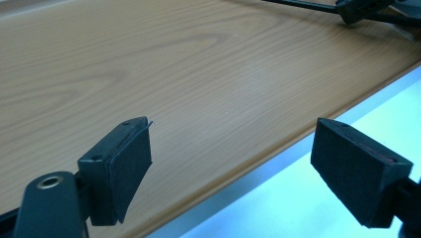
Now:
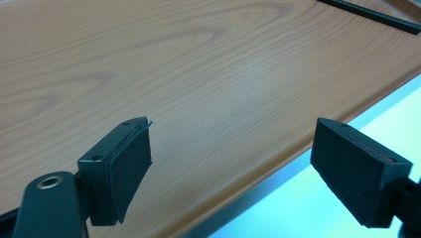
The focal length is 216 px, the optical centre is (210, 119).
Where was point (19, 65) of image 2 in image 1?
[43, 65]
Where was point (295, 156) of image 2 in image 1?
[292, 143]
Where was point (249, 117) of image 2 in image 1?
[251, 111]
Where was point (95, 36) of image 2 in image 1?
[111, 40]
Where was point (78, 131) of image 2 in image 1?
[95, 121]
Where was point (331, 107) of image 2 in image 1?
[326, 103]
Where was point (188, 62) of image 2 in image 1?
[195, 63]
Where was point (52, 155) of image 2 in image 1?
[71, 141]
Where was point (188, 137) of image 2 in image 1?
[194, 127]
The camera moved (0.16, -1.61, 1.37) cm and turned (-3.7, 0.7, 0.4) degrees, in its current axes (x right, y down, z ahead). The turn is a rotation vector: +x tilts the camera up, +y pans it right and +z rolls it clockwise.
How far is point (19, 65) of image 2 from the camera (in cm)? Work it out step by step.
Match in image 1: (43, 65)
Lens distortion: small
Corrected for the turn = (43, 65) rotated by (3.7, -0.7, -0.4) degrees = (35, 51)
Shift in x = 35 - 19 = 16 px
Pixels from centre = 35 - 210 = -175 px
Depth = (focal length × move right - pixels from centre × move ahead) / shift = (216 × 0.16 - (-175) × 1.37) / 16 = (34.56 - (-239.75)) / 16 = 274.31 / 16 = 17.1 cm
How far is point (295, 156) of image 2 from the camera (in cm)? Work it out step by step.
Match in image 1: (292, 143)
Lens distortion: small
Corrected for the turn = (292, 143) rotated by (3.7, -0.7, -0.4) degrees = (289, 128)
Shift in y = 128 - 156 = -28 px
Pixels from centre = 128 - 119 = 9 px
Depth = (focal length × move down - pixels from centre × move ahead) / shift = (216 × (-1.61) - 9 × 1.37) / (-28) = (-347.76 - 12.33) / (-28) = -360.09 / (-28) = 12.9 cm
